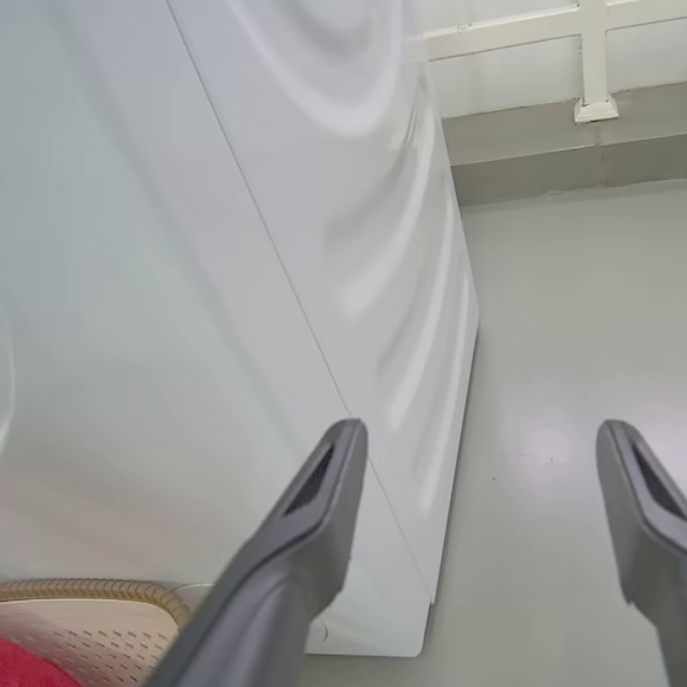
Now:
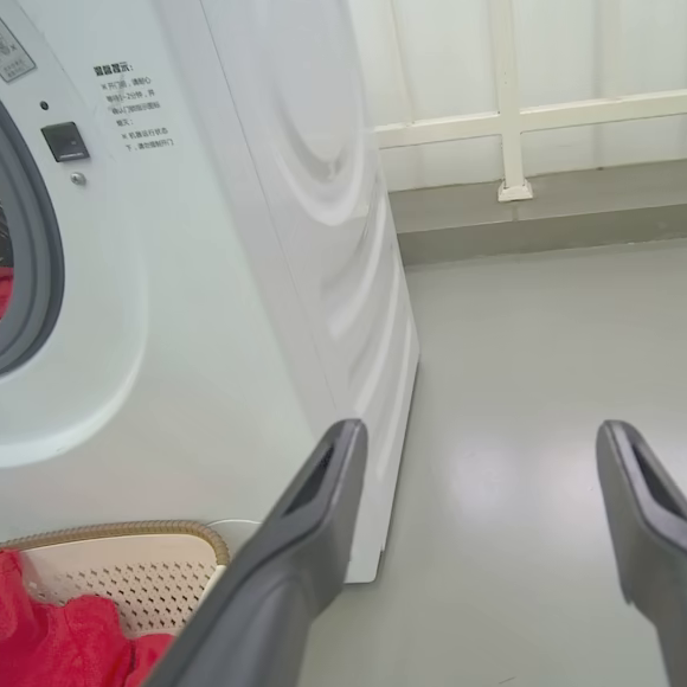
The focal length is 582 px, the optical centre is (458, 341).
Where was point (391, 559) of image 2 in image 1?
[442, 612]
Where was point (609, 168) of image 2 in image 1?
out of view
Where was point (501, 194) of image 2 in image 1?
[578, 114]
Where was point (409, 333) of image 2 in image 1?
[466, 294]
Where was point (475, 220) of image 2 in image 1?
[547, 147]
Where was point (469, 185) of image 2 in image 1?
[538, 106]
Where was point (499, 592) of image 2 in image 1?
[604, 682]
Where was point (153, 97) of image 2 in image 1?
out of view
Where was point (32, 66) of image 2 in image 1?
out of view
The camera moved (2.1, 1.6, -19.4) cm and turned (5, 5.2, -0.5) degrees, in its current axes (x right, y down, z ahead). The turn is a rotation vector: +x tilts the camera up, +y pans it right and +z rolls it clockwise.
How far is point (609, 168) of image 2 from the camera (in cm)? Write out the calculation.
Match in image 1: out of view, so can't triangulate
Depth ≈ 128.5 cm
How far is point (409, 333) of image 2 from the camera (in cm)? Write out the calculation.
Match in image 1: (466, 294)
Lens distortion: small
With the camera's turn undone = (466, 294) rotated by (-5, -5.2, 0.5) degrees = (413, 345)
Disparity in y = 345 - 333 = 12 px
Pixels from centre = 345 - 341 = 4 px
Depth = (focal length * move down - pixels from centre * move ahead) / disparity = (582 * 1.6 - 4 * (-19.4)) / 12 = (931.2 - (-77.6)) / 12 = 1008.8 / 12 = 84.1 cm
